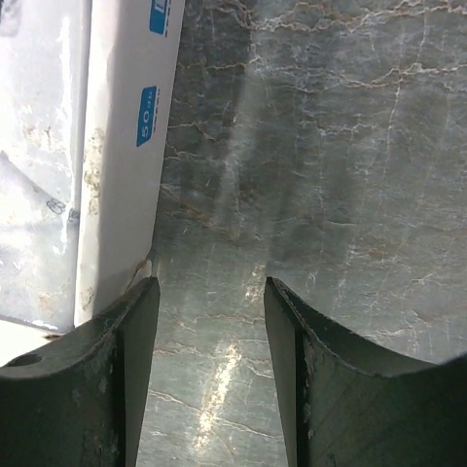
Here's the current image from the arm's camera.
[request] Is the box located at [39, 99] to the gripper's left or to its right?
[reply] left
